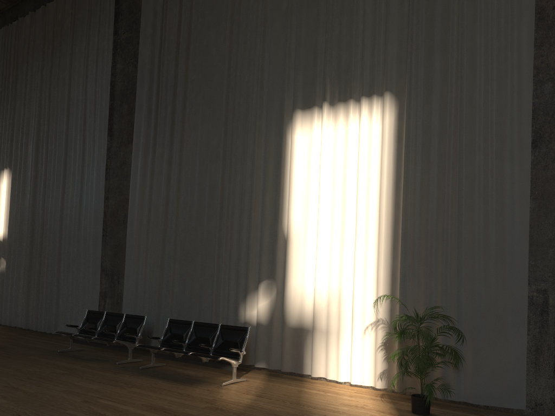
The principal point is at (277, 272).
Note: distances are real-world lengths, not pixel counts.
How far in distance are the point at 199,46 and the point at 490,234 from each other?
6.62 meters

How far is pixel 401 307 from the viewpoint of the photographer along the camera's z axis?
22.1 ft

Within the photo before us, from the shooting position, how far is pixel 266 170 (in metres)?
8.23

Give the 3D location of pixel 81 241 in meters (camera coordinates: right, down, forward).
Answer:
(-4.63, -0.73, 11.25)

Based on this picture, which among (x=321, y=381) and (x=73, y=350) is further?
(x=73, y=350)

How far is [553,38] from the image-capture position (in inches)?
238

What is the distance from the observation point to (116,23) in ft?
36.6

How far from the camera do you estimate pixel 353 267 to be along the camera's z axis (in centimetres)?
732

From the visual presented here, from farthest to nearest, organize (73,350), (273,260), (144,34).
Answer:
1. (144,34)
2. (73,350)
3. (273,260)

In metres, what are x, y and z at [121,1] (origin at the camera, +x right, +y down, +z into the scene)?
(-3.63, -6.30, 11.09)

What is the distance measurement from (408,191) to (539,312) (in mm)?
2340

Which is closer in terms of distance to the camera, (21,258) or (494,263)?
(494,263)

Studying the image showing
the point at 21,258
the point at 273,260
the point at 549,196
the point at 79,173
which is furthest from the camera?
the point at 21,258

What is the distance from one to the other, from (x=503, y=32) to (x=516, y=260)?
9.82 ft

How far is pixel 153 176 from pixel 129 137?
4.77ft

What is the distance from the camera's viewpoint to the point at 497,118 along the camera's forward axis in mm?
6226

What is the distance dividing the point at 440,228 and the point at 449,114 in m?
1.59

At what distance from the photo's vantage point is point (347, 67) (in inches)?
295

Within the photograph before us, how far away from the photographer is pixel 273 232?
813cm

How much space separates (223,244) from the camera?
8672 mm

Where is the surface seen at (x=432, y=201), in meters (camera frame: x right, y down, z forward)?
(2.16, -0.99, 6.61)

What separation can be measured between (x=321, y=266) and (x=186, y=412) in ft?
10.6
